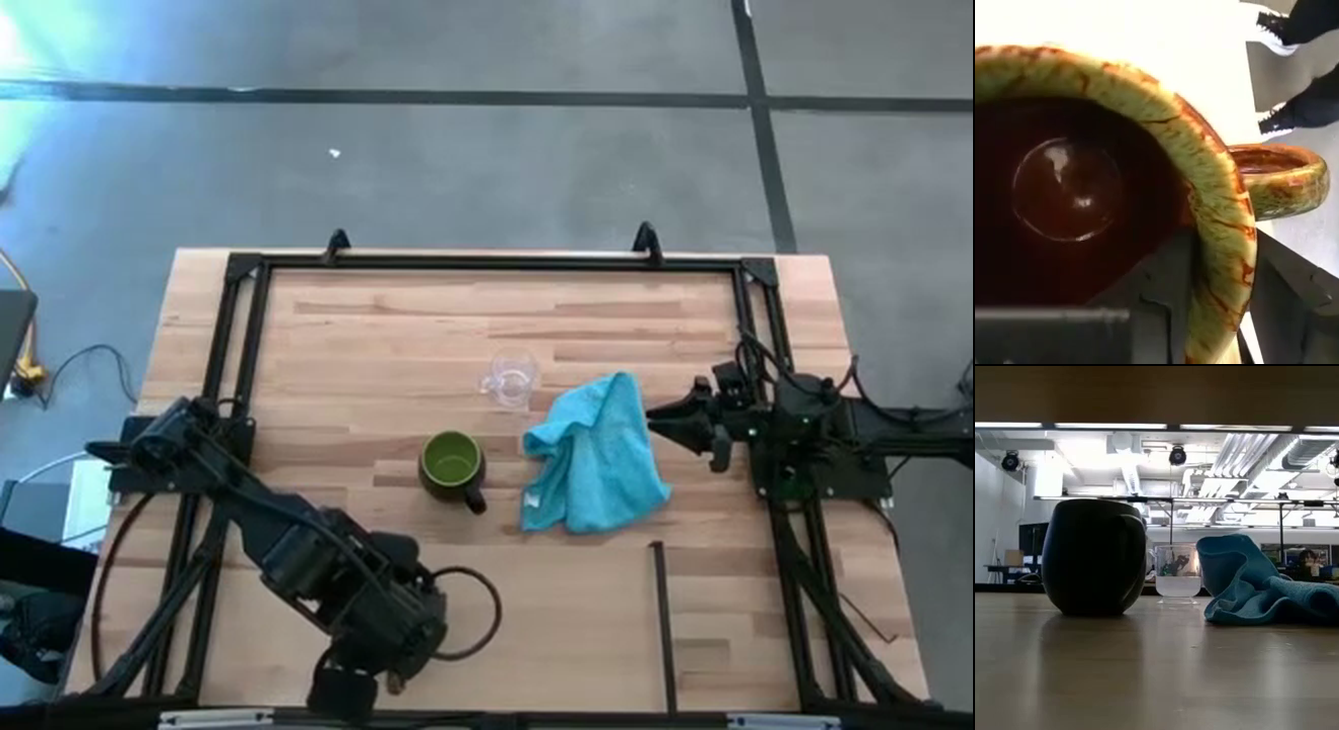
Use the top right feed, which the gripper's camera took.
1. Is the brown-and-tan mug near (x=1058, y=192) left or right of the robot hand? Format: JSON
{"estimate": "left"}
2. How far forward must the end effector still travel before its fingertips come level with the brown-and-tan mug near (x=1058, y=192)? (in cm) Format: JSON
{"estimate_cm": 3.8}
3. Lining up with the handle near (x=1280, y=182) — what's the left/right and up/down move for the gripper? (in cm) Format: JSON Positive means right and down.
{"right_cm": 1.7, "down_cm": -2.1}
